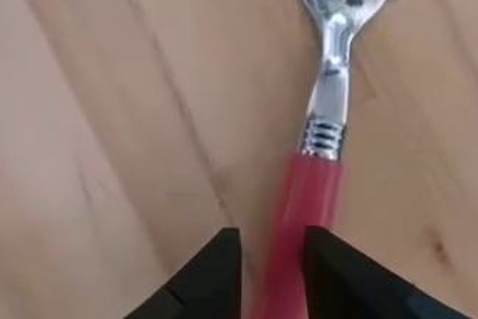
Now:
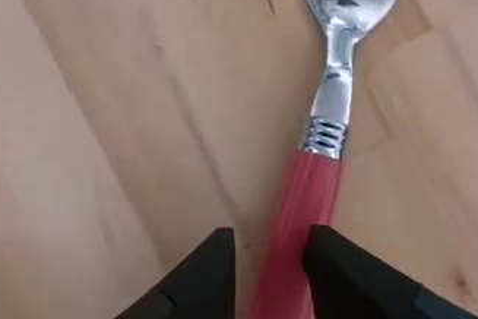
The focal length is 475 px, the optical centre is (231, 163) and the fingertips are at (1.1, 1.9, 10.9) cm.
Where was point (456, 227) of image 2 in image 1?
[441, 201]
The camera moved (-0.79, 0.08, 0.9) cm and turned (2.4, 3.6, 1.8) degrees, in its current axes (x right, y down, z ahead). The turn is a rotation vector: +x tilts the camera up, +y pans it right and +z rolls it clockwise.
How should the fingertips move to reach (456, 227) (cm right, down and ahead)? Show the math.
Same point in image 1: (441, 201)
Lens distortion: small
Corrected for the turn = (441, 201) rotated by (-2.4, -3.6, -1.8) degrees = (408, 214)
Disparity in x = 408 - 456 = -48 px
Pixels from centre = 408 - 231 = 177 px
Depth = (focal length * move right - pixels from centre * move ahead) / disparity = (475 * (-0.79) - 177 * 0.9) / (-48) = (-375.25 - 159.3) / (-48) = -534.55 / (-48) = 11.1 cm
Right of the camera = (x - centre x) * depth / focal length = (456 - 231) * 11.1 / 475 = 5.3 cm
Down from the camera = (y - centre y) * depth / focal length = (227 - 163) * 11.1 / 475 = 1.5 cm
Offset = (right, down, depth) - fingertips = (5.3, 1.5, 11.1) - (1.1, 1.9, 10.9) = (4.2, -0.4, 0.2) cm
Between the fingers? maybe
